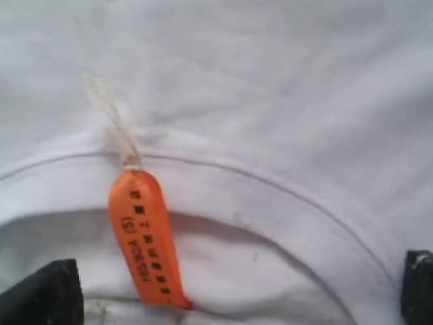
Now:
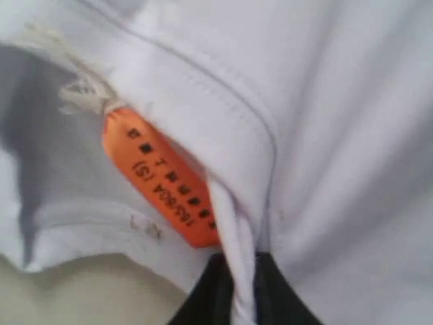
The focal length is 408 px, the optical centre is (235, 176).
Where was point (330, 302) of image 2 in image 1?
out of view
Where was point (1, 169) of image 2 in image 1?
out of view
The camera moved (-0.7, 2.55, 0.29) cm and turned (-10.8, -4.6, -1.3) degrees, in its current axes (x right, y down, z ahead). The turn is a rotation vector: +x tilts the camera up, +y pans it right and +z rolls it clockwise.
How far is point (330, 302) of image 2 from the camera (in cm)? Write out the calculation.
Match in image 1: out of view, so can't triangulate
Estimated depth ≈ 15.8 cm
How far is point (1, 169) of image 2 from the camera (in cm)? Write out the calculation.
Match in image 1: out of view, so can't triangulate
Estimated depth ≈ 16.4 cm
